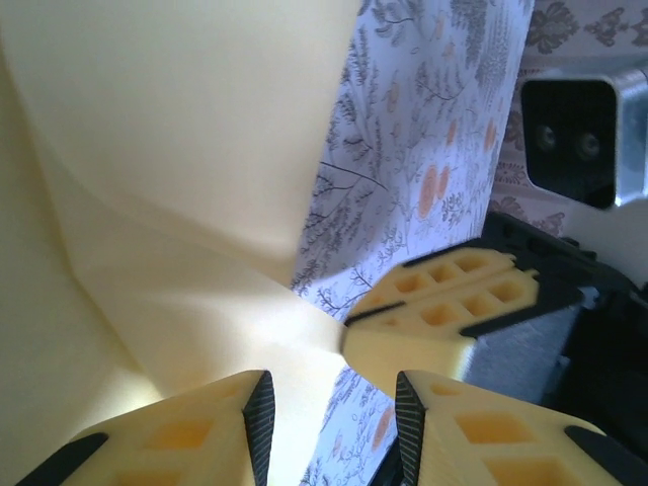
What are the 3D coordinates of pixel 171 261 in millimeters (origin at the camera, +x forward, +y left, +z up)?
(94, 37, -4)

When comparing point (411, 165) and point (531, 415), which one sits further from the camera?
point (411, 165)

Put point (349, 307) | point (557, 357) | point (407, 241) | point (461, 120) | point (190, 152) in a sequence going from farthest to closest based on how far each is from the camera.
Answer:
point (461, 120)
point (407, 241)
point (349, 307)
point (557, 357)
point (190, 152)

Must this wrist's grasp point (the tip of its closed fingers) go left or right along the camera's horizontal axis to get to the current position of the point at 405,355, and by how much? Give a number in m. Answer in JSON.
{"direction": "right", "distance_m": 0.021}

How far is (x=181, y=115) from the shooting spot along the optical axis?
0.088 meters

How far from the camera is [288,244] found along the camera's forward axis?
13.9 centimetres

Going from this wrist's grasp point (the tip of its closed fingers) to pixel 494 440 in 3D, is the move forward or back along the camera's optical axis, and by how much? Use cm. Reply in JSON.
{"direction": "back", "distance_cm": 2.2}

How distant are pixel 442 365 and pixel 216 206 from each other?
0.077 meters

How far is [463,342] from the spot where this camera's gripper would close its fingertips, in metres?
0.039

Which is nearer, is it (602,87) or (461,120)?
(602,87)

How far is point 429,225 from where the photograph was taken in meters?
0.309

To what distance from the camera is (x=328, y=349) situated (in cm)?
13.1

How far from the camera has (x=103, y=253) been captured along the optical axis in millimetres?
80

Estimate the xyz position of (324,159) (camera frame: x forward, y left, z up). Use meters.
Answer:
(0.146, 0.001, 0.031)

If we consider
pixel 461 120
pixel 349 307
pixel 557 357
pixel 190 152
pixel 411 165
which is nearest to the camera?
pixel 190 152

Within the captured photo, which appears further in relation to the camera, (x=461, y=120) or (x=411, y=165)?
(x=461, y=120)

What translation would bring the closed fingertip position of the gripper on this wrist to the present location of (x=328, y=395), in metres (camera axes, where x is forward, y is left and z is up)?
(0.112, 0.001, -0.045)

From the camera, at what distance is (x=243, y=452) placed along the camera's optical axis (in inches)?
2.61

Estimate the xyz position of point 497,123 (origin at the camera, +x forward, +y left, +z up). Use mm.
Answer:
(479, -208, 147)

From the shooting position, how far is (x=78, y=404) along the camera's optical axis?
83 mm

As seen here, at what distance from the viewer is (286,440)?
176mm

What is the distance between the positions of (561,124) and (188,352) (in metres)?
0.134

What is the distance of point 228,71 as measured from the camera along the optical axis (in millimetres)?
96

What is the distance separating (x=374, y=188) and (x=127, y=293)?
5.23 inches

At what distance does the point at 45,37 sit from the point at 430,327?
0.110m
